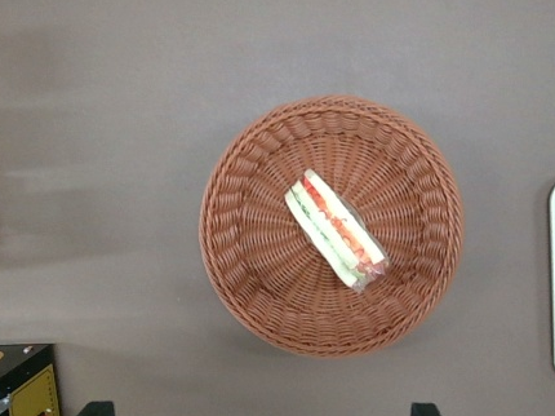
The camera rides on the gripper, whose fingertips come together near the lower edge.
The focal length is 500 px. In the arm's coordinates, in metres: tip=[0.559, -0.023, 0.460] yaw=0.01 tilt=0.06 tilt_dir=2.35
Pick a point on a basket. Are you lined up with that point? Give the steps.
Basket: pixel (239, 271)
Where the gripper would land: (306, 246)
Error right in the image ≈ -0.080 m
Error up in the image ≈ -0.029 m
Image right, in the arm's axes = (cos(yaw), sin(yaw)) = (cos(0.01), sin(0.01)) = (1.000, 0.010)
Image up, in the arm's axes = (-sin(yaw), cos(yaw)) = (-0.010, 1.000)
Move = error right × image right + error up × image up = -0.080 × (1.000, 0.010) + (-0.029) × (-0.010, 1.000) = (-0.080, -0.030) m
Target = tip + move = (0.559, -0.023) + (-0.080, -0.030) = (0.479, -0.053) m
Distance to move = √((-0.080)² + (-0.030)²) = 0.085 m
Lined up (within 0.02 m)? 0.085 ≥ 0.02, so no
